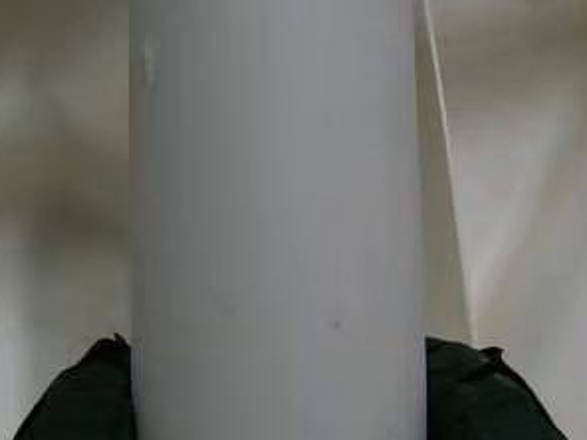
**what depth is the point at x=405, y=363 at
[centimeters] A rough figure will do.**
About 7 cm.

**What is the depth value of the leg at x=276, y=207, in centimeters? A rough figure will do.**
About 7 cm.

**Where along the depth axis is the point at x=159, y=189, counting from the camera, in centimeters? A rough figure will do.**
About 8 cm.

